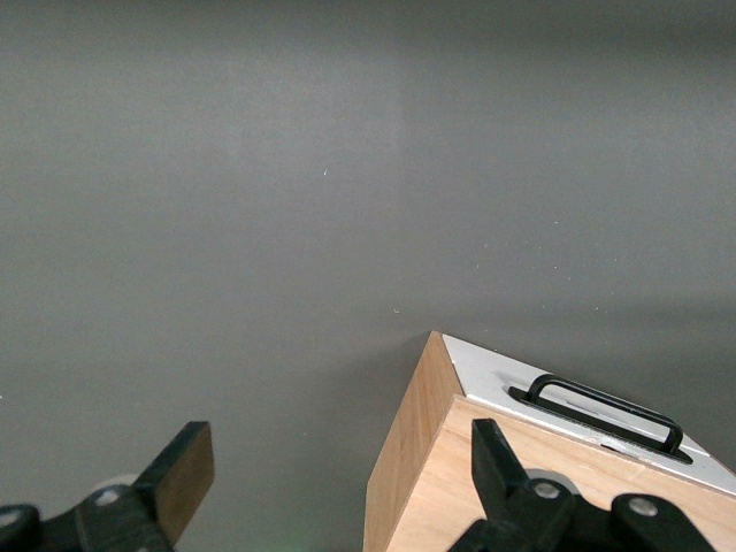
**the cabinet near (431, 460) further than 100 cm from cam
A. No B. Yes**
A

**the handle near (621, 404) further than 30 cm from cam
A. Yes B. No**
A

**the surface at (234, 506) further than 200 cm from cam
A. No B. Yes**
A

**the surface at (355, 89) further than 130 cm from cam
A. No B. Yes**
A

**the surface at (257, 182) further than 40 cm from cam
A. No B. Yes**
B

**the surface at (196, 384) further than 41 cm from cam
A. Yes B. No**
A

